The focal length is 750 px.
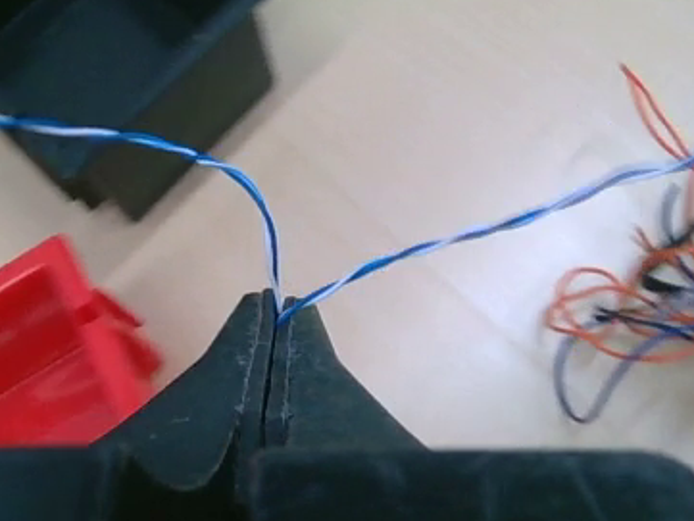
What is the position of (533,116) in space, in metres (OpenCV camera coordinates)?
(0.088, -0.068, 0.356)

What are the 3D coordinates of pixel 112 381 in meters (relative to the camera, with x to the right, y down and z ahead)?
(-0.077, 0.040, 0.246)

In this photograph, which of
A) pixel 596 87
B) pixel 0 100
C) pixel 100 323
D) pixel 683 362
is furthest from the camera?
pixel 596 87

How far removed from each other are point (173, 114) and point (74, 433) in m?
0.142

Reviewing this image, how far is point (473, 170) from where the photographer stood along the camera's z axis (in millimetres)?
349

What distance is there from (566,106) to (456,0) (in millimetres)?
80

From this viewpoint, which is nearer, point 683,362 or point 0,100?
point 0,100

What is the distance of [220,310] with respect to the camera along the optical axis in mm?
334

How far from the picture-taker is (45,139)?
0.279 m

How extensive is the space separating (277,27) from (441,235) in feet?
0.464

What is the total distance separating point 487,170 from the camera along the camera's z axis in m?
0.349

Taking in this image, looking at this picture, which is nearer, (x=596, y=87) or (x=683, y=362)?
(x=683, y=362)

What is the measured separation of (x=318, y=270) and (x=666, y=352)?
14.9 cm

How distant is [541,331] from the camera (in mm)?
322

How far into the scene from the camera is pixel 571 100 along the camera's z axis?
358 mm

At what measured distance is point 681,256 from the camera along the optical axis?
0.329 m

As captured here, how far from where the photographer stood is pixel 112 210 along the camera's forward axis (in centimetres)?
35.4
